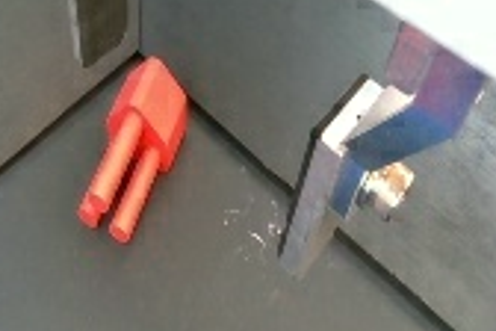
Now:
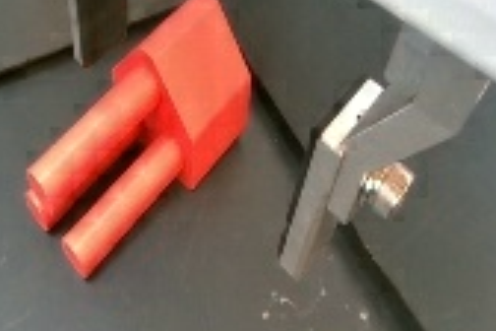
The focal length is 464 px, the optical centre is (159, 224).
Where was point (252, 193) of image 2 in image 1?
[200, 162]
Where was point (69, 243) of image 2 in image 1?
[115, 225]
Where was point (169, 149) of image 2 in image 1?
[153, 153]
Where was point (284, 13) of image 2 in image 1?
[193, 51]
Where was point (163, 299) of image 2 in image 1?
[171, 236]
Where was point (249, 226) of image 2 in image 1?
[204, 180]
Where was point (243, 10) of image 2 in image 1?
[166, 55]
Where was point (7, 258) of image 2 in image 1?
[76, 250]
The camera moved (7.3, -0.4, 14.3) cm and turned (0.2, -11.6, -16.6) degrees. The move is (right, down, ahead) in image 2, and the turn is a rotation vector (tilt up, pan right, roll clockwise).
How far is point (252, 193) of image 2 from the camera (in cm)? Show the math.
In image 1: (200, 162)
Lens distortion: small, but non-square pixels can throw off triangulation
Depth ≈ 22.1 cm
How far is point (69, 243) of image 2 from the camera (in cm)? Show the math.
In image 1: (115, 225)
Lens distortion: small
Without the rotation = (115, 225) rotated by (-0.2, 11.6, 16.6) degrees = (209, 228)
Shift in x = 209 - 69 = 140 px
Pixels from centre = 209 - 159 = 50 px
Depth = (focal length × move right - pixels from centre × move ahead) / shift = (464 × 7.3 - 50 × 14.3) / 140 = (3387.2 - 715) / 140 = 2672.2 / 140 = 19.1 cm
